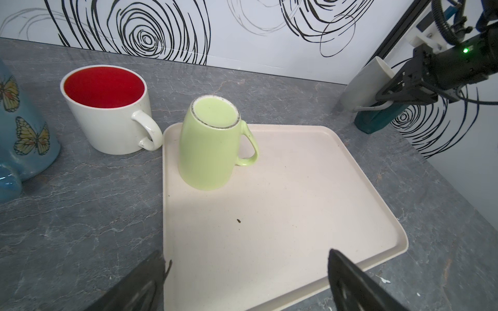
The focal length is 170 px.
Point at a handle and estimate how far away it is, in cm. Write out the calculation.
Position in the image: (140, 117)
Edge pixels: (142, 111), (153, 150)
Apparent size = sqrt((153 - 142)^2 + (150 - 111)^2) = 41 px
Actual size: about 5.4 cm
Depth = focal length * actual size / apparent size = 170 * 5.4 / 41 = 22.4 cm
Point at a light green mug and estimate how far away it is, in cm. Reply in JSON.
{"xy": [213, 127], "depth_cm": 18.4}
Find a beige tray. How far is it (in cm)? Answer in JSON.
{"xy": [306, 204], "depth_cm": 29.2}
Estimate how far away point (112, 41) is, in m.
0.40
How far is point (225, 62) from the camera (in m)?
0.52
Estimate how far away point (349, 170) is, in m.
0.38
